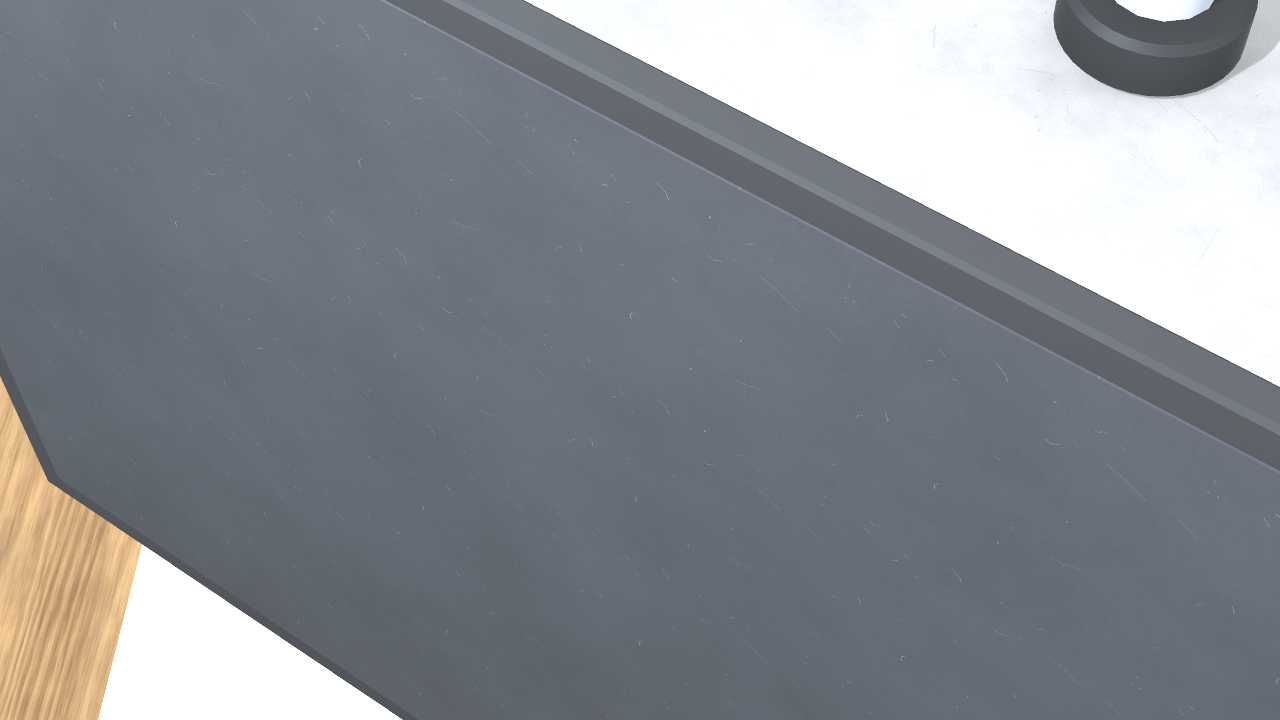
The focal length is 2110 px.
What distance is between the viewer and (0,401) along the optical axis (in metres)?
1.697

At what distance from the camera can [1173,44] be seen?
98.6 cm

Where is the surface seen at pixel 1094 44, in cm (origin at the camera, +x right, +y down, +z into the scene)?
(21.5, -14.9, 100.1)

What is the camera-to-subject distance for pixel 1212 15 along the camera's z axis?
39.24 inches

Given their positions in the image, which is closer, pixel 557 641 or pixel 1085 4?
pixel 557 641

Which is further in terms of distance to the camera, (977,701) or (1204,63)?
(1204,63)

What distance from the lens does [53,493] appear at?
5.401 ft

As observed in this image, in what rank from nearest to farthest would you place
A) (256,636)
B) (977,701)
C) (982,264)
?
(982,264) < (977,701) < (256,636)

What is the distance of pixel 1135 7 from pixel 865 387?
2.216 ft

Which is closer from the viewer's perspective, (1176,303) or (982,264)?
(982,264)

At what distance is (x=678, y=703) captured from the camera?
1.722 feet

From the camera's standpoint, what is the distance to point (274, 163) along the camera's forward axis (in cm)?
44.9

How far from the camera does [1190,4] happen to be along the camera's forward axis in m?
0.988

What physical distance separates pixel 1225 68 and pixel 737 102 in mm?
233

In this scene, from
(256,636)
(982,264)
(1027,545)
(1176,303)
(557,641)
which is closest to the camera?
(982,264)

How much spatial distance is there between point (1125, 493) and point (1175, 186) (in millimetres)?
667

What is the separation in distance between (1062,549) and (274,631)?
38.0 cm

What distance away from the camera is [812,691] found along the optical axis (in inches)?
18.61

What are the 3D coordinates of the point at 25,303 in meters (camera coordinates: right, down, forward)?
(-0.177, -0.016, 0.610)

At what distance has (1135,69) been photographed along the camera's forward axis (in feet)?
3.273

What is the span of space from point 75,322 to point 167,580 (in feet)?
0.963

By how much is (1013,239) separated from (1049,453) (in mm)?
627

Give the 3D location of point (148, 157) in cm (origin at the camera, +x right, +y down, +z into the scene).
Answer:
(-11.3, -4.7, 48.6)
